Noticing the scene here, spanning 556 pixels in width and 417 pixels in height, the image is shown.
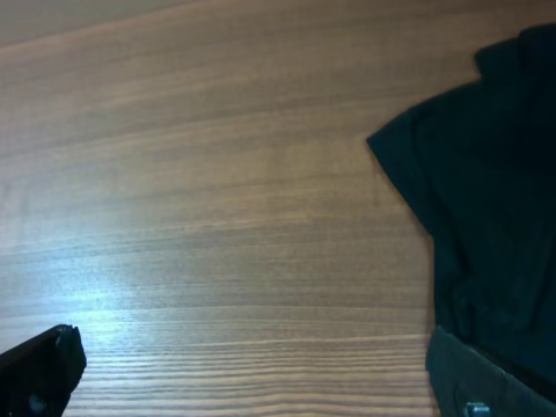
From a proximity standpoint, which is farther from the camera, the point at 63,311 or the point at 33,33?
the point at 33,33

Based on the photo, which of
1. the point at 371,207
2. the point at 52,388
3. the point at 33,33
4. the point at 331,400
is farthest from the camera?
the point at 33,33

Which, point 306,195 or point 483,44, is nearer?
point 306,195

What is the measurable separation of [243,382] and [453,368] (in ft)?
0.972

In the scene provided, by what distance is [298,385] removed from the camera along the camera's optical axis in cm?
34.0

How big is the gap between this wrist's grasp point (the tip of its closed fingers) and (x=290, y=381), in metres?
0.276

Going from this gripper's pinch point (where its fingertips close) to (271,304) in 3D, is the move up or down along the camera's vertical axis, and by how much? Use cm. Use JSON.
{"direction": "down", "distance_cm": 6.0}

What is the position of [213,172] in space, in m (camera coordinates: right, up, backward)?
(-0.077, 0.043, -0.443)

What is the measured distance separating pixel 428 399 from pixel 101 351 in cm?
31.3

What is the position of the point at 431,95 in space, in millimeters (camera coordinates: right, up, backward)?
(175, 130, -440)

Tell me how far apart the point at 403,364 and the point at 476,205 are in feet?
0.535

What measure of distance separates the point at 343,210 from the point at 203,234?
0.505ft

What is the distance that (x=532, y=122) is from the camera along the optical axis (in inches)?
15.47

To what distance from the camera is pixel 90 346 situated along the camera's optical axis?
380mm

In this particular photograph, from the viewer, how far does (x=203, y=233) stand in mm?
413

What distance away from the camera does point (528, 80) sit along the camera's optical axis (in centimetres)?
41.1

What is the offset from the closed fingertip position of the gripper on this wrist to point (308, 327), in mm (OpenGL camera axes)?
(35, -78, -263)

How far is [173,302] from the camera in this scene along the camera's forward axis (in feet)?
1.266

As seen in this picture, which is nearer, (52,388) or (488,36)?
(52,388)

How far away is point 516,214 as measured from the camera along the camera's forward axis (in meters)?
0.360

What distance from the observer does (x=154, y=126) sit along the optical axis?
1.584 feet

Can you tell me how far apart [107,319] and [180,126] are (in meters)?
0.246

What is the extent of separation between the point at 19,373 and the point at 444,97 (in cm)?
44.9

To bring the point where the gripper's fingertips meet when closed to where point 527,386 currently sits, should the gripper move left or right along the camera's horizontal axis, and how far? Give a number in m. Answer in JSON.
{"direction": "right", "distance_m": 0.049}

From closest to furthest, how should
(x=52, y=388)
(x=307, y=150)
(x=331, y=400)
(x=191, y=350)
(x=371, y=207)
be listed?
1. (x=52, y=388)
2. (x=331, y=400)
3. (x=191, y=350)
4. (x=371, y=207)
5. (x=307, y=150)

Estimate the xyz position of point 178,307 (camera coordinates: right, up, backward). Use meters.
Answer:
(-0.103, -0.102, -0.383)

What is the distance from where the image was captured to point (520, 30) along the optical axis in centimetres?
45.7
